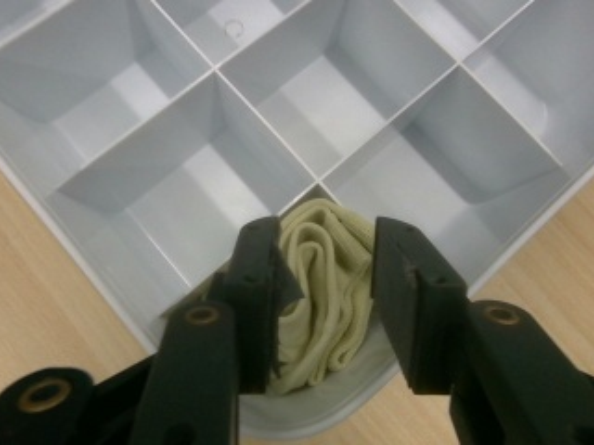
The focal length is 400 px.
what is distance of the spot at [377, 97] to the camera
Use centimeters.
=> 22.2 cm
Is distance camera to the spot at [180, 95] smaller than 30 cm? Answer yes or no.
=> Yes
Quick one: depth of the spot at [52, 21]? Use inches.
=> 6.5 in
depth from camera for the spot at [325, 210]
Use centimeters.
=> 13.8 cm
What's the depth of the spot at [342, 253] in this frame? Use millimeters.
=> 137 mm
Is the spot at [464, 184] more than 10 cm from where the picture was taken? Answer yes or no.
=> Yes
